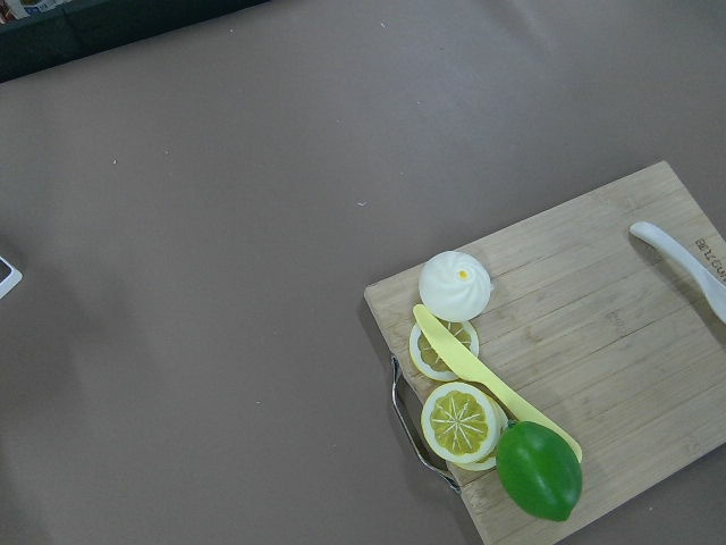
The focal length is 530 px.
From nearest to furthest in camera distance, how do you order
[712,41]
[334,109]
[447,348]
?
[447,348] < [334,109] < [712,41]

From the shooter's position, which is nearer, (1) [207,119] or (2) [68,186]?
(2) [68,186]

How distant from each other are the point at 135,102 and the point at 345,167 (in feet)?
0.701

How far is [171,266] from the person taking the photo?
45.7 centimetres

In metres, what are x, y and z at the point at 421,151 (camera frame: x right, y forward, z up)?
(0.056, 0.515, 0.121)

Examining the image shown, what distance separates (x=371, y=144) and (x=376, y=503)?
32.1cm

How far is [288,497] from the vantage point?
39.9 centimetres

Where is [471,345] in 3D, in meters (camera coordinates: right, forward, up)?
(0.088, 0.430, -0.057)

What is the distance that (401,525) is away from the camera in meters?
0.398

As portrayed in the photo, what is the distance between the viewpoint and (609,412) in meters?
0.424

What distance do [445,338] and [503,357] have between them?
0.051 metres

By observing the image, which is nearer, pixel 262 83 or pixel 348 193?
pixel 348 193

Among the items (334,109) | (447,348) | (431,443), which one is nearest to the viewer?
(431,443)

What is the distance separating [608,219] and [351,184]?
9.47 inches

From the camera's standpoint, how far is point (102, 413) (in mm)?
411

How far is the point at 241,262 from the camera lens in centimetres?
46.2

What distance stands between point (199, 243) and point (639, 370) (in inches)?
15.35

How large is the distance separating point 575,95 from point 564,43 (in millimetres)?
70

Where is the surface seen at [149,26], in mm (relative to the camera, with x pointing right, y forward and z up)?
(-215, 529, 250)

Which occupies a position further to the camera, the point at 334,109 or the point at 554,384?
the point at 334,109

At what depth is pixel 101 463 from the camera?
0.398 m

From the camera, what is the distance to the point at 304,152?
0.505 metres

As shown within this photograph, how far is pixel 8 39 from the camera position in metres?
0.475
